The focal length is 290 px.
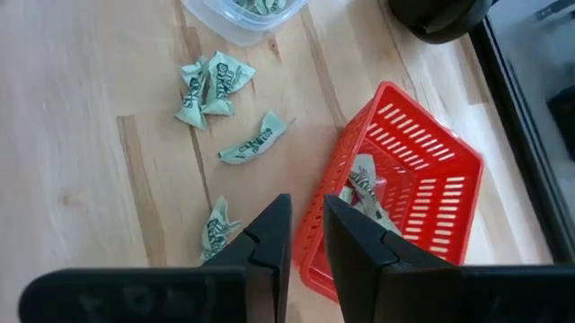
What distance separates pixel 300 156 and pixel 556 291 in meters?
0.202

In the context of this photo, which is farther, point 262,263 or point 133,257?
point 133,257

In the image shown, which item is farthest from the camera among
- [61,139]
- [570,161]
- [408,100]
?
[570,161]

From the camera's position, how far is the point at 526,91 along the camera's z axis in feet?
6.439

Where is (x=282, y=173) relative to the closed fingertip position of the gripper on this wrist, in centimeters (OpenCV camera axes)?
(-1.3, -0.8, 11.7)

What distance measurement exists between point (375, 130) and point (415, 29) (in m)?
0.127

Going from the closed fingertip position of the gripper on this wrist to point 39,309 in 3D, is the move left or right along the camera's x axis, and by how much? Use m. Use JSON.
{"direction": "left", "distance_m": 0.042}

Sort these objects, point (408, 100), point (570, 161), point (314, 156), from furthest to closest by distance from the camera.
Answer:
1. point (570, 161)
2. point (314, 156)
3. point (408, 100)

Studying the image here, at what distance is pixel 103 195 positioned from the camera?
0.582ft

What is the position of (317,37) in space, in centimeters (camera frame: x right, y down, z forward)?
(2.9, -11.3, 26.9)

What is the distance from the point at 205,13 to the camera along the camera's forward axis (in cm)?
22.5

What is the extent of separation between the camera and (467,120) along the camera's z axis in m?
0.329

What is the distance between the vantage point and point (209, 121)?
0.699 feet

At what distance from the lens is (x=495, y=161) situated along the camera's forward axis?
0.333 meters

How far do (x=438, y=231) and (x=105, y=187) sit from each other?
0.239 m

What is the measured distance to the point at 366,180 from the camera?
0.238 meters

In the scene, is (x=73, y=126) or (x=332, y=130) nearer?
(x=73, y=126)

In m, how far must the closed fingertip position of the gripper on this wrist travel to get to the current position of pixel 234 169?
0.114

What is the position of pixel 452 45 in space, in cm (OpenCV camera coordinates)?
(20.0, -13.7, 34.9)

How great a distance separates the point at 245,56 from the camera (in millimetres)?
236

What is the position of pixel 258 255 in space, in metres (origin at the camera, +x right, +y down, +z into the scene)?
(-0.006, 0.021, 0.063)

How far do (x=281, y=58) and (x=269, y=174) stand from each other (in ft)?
0.331

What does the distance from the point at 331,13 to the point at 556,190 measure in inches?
12.80

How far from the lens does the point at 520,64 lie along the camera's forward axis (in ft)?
6.590

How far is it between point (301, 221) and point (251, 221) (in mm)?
40

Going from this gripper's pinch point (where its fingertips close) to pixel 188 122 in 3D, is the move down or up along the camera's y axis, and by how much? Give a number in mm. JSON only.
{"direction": "up", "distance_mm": 44}

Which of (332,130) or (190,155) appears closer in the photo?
(190,155)
